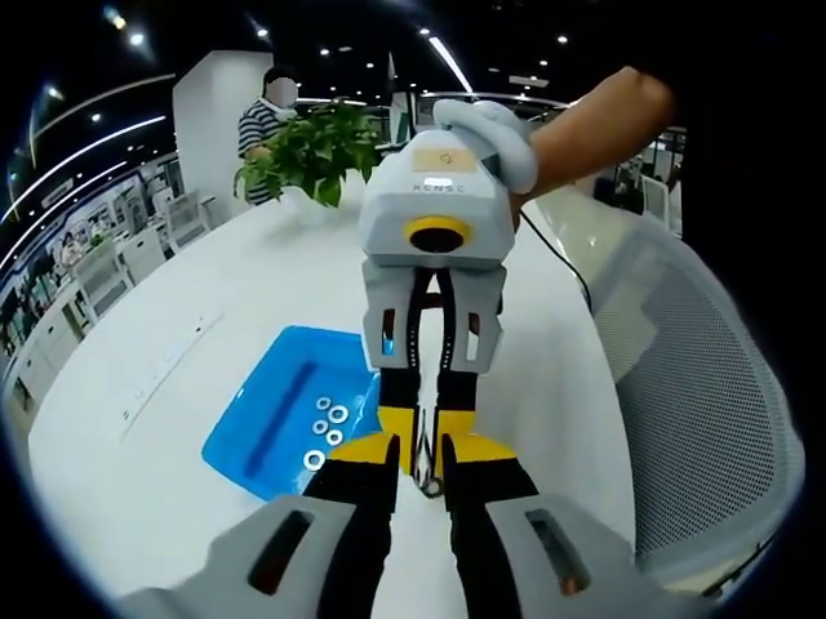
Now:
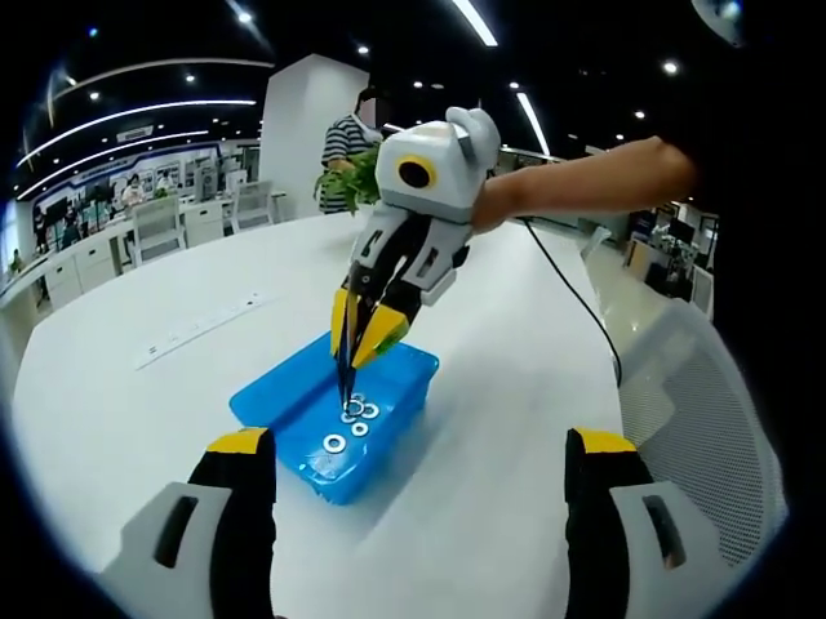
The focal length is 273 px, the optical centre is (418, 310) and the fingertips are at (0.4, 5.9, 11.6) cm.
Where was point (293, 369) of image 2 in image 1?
[251, 395]
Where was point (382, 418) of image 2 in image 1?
[354, 419]
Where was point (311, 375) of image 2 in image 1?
[274, 391]
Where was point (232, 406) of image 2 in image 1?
[205, 455]
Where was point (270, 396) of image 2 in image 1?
[238, 431]
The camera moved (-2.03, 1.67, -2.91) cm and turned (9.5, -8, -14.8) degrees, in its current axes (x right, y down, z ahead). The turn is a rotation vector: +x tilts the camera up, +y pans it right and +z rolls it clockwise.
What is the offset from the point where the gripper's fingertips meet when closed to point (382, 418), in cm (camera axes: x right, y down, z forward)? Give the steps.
Same point in image 1: (354, 419)
Lens distortion: small
With the camera's turn undone = (354, 419) rotated by (-9.5, 8, 14.8) degrees = (357, 454)
Disparity in y = 454 − 418 = 36 px
Pixels from centre = 454 − 310 = 144 px
Depth = (focal length × move down − pixels from centre × move ahead) ÷ disparity = (273 × 1.67 − 144 × (-2.91)) ÷ 36 = (455.91 − (-419.04)) ÷ 36 = 874.95 ÷ 36 = 24.3 cm
Right of the camera ≈ -3.4 cm
Down from the camera ≈ 10.2 cm
Offset = (right, down, depth) − fingertips = (-3.4, 10.2, 24.3) − (0.4, 5.9, 11.6) = (-3.8, 4.3, 12.7) cm
Between the fingers? no
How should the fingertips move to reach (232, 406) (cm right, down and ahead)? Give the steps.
Same point in image 1: (205, 455)
Lens distortion: too large to triangulate
Depth ≈ 17.2 cm
Right of the camera ≈ -14.9 cm
Down from the camera ≈ 7.7 cm
Offset = (right, down, depth) − fingertips = (-14.9, 7.7, 17.2) − (0.4, 5.9, 11.6) = (-15.3, 1.8, 5.6) cm
Between the fingers? no
